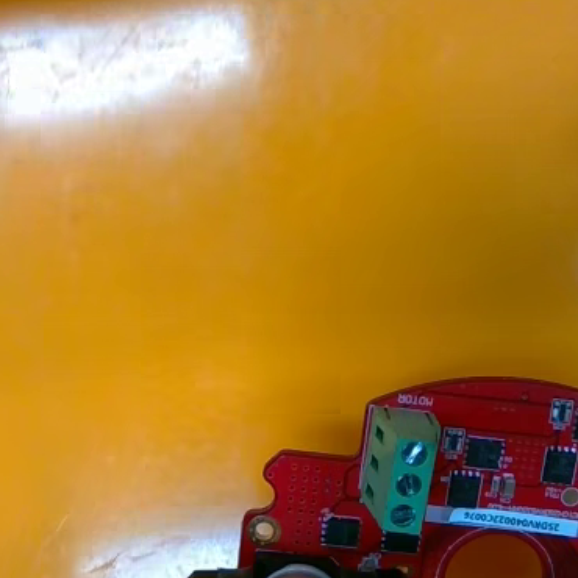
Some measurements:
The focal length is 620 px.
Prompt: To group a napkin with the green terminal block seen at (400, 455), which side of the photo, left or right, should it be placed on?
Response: Right.

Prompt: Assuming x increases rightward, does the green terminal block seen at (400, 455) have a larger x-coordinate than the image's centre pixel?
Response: Yes.

